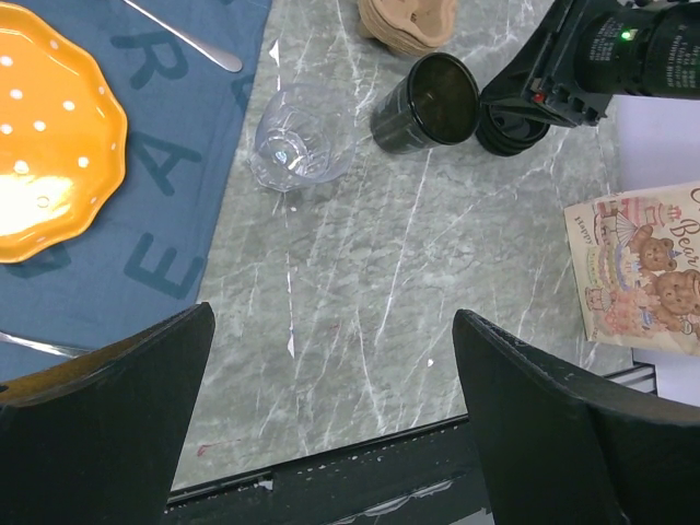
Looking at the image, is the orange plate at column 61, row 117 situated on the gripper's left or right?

Left

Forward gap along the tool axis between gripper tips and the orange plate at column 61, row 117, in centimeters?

22.4 centimeters

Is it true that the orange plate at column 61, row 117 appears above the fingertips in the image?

Yes

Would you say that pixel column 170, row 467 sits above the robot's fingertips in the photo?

No

